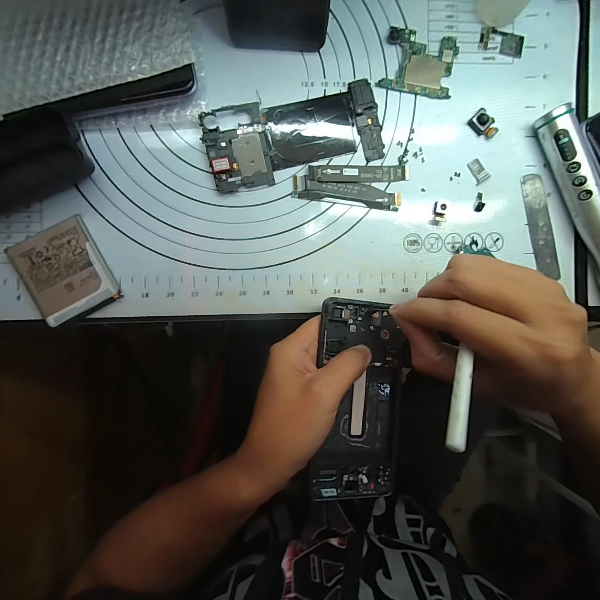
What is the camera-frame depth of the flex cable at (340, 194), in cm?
23.8
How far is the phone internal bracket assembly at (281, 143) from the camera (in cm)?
23.3
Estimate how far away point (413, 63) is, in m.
0.233
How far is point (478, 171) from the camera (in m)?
0.240
